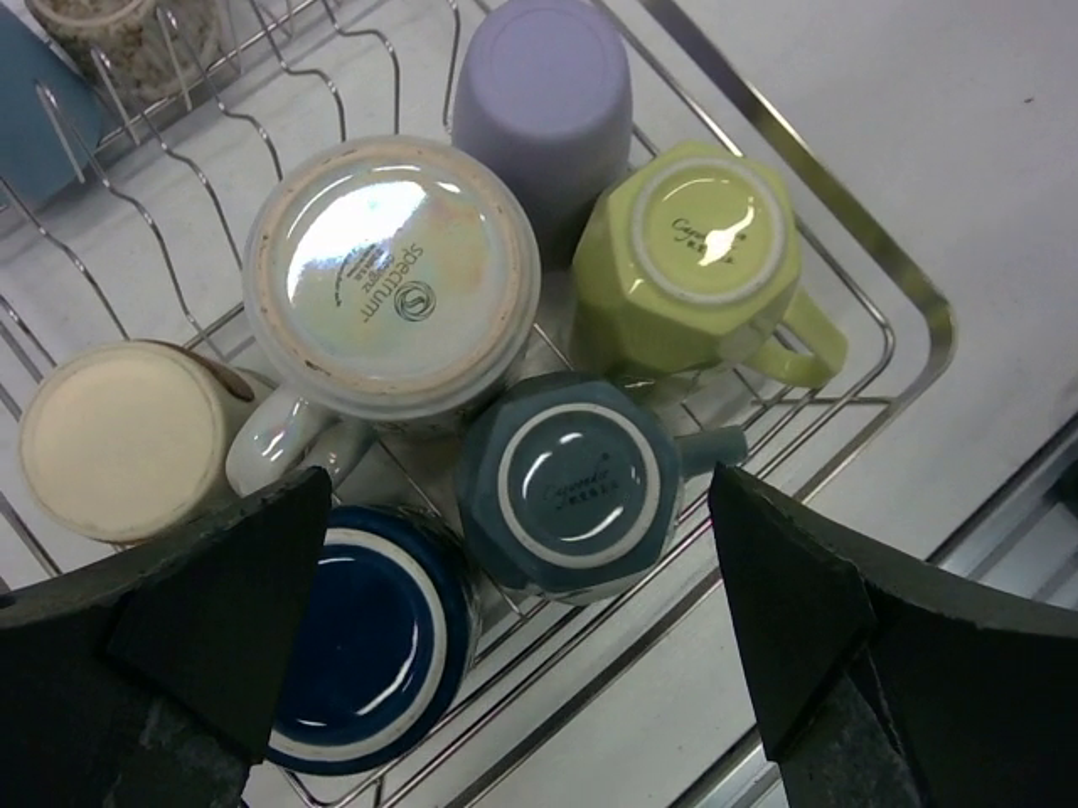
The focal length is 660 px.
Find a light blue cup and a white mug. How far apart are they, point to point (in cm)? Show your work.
Light blue cup: pixel (36, 164), depth ≈ 28.5 cm
White mug: pixel (391, 268), depth ≈ 19.0 cm
Difference across the image ≈ 19.2 cm
Depth difference = 28.5 - 19.0 = 9.5 cm
Distance = sqrt(difference across the image^2 + depth difference^2) = sqrt(19.2^2 + 9.5^2) = 21.4 cm
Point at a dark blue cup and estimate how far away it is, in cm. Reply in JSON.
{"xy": [383, 648], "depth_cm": 20.2}
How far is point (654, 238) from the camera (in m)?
0.201
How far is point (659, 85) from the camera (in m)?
0.359
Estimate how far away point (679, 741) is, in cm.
31.0
